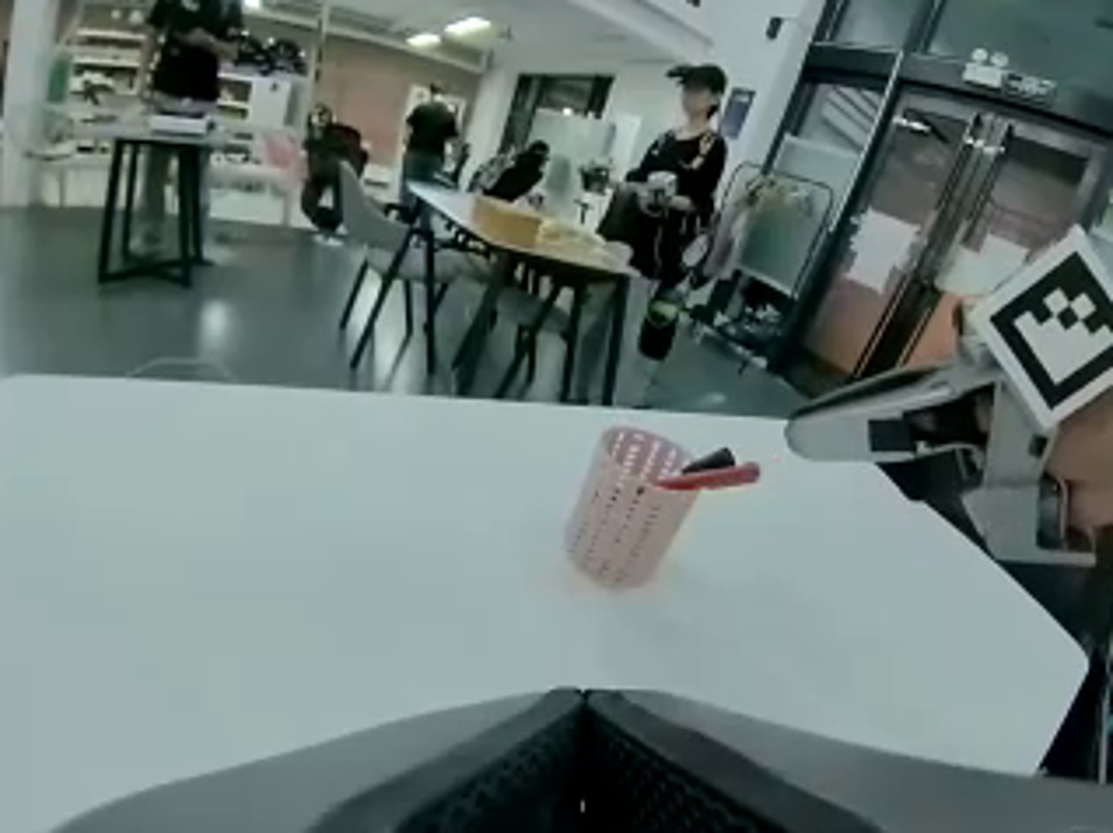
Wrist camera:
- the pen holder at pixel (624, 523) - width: 7.9 cm
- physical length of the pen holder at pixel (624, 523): 12.9 cm
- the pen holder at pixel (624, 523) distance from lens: 38.1 cm
